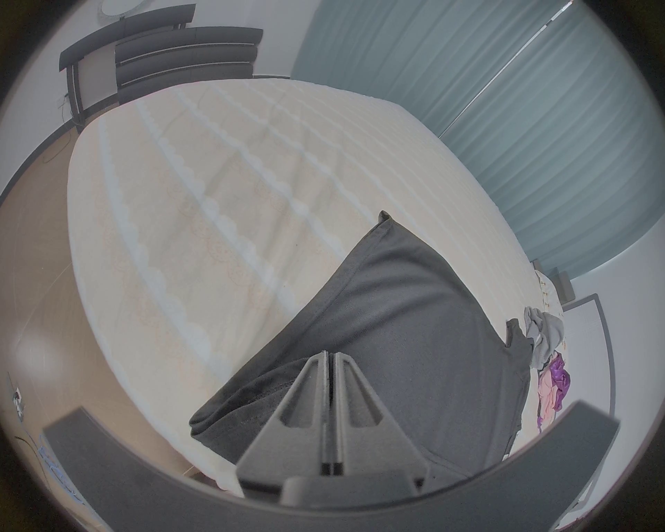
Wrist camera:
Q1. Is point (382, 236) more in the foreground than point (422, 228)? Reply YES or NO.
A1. YES

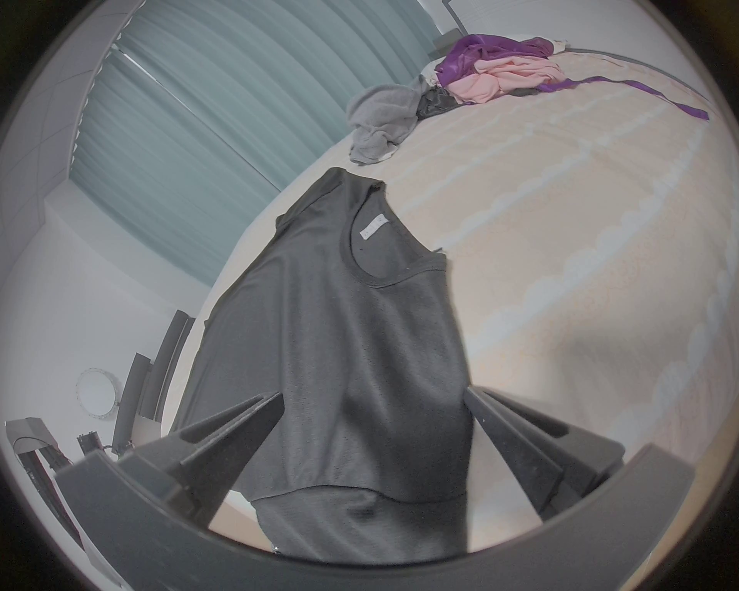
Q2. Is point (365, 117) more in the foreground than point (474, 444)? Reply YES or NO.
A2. NO

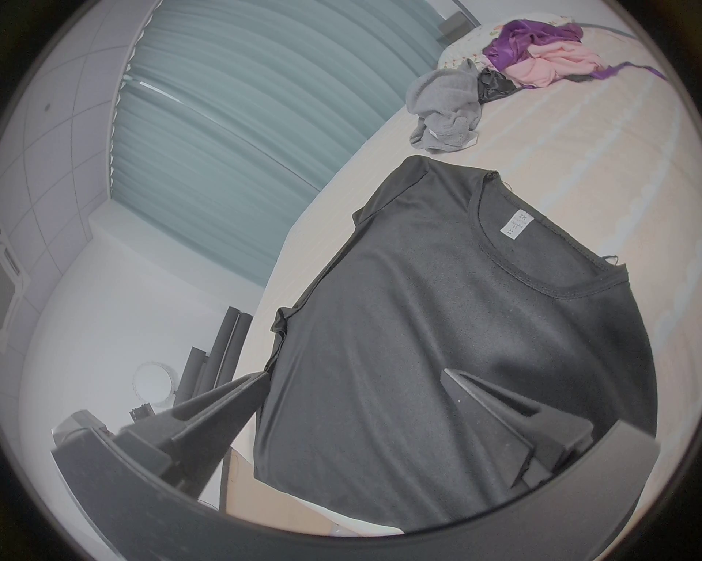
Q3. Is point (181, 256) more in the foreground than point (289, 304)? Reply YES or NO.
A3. NO

